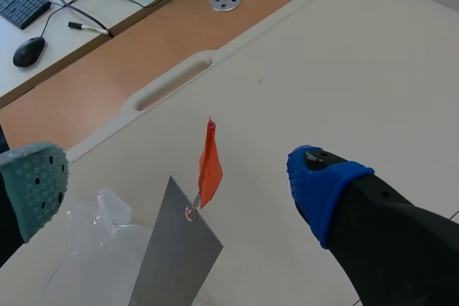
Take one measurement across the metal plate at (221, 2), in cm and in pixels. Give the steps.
Physical size ≈ 7.2 cm
Edges: (211, 1), (240, 1)
Size in the image = 240 - 211 = 29 px
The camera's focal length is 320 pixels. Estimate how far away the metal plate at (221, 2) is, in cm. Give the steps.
Depth = focal length * physical size / size in the image = 320 * 7.2 / 29 = 79.4 cm
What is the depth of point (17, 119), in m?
0.697
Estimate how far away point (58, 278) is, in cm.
26.7
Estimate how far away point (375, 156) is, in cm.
26.7
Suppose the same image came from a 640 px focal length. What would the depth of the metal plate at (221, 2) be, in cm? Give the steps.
Depth = focal length * physical size / size in the image = 640 * 7.2 / 29 = 158.9 cm
